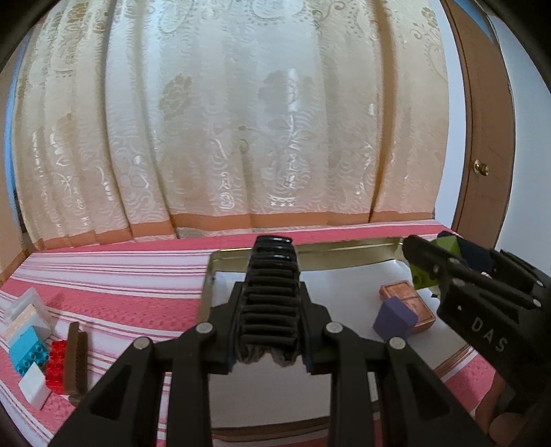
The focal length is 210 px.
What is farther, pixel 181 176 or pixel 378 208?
pixel 378 208

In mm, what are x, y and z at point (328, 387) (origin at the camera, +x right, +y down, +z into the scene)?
(49, 127, 137)

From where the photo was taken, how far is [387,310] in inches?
6.53

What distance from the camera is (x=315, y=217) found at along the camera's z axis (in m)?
0.423

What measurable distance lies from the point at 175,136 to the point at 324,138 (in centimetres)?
26.3

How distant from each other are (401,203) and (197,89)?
502mm

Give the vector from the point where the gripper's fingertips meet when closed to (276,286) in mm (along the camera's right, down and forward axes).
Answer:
(4, -11, -35)

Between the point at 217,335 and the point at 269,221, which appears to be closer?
the point at 217,335

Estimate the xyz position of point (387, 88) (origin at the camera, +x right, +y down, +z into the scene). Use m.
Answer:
(0.240, -0.297, 0.299)

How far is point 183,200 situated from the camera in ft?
1.218

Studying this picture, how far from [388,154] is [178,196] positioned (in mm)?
430

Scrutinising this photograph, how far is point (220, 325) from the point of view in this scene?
0.258 ft

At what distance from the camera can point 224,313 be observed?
0.085 m

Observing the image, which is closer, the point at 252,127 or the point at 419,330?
the point at 419,330

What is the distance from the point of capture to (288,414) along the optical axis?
0.117m

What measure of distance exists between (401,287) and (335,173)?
26.2 cm

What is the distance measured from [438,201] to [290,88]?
21.39 inches

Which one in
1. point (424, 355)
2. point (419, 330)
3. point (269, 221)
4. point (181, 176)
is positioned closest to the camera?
point (424, 355)

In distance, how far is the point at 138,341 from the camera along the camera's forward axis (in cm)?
6.3

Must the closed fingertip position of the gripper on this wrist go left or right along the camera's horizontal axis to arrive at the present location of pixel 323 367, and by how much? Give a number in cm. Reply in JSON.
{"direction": "right", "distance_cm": 2.0}

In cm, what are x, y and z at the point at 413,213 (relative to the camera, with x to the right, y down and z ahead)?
(39.0, -6.0, 47.0)

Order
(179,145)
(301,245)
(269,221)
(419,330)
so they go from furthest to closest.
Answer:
(269,221), (179,145), (301,245), (419,330)

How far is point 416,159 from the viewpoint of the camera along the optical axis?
380 mm

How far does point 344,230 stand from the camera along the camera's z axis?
0.419 metres

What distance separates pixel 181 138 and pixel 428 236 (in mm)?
561

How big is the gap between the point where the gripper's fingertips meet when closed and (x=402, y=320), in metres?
0.125

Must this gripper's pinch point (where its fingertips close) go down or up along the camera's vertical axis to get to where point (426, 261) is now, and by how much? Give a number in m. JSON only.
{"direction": "up", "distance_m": 0.018}
